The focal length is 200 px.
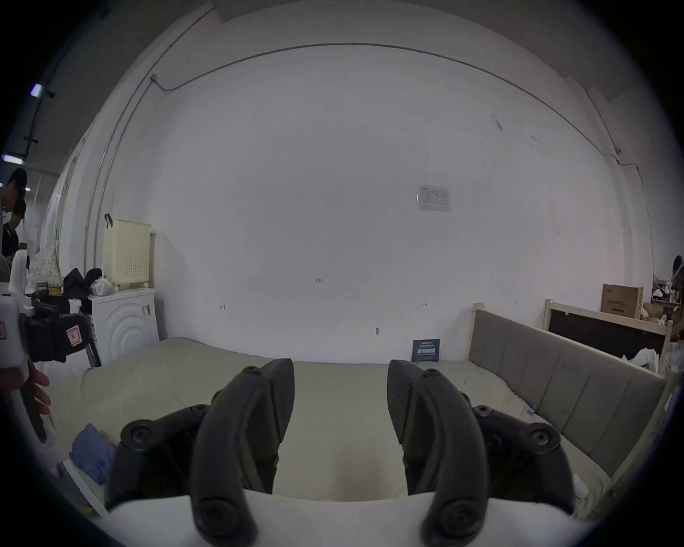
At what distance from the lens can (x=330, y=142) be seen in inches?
43.77

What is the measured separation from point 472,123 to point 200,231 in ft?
7.07

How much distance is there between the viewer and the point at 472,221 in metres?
1.08

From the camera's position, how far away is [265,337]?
44.98 inches

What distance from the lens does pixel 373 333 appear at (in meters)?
1.12

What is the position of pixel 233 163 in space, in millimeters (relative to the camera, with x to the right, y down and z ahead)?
(-754, -769, 1146)

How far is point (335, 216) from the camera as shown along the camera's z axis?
1.12 meters

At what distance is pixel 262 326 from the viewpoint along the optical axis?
1.14 meters

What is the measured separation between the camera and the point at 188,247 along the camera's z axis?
116.9cm

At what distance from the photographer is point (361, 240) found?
3.661ft

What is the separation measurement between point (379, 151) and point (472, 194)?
2.166 ft

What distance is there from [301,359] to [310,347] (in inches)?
3.95

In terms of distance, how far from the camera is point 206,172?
3.785 feet

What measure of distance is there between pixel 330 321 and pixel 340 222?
56.1 cm

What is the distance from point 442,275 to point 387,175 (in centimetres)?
67.9

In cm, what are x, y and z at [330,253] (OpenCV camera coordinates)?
(-6.7, -11.3, 112.5)

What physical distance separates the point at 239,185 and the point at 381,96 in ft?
3.90

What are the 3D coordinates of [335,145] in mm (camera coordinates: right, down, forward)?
(-42, -805, 1110)
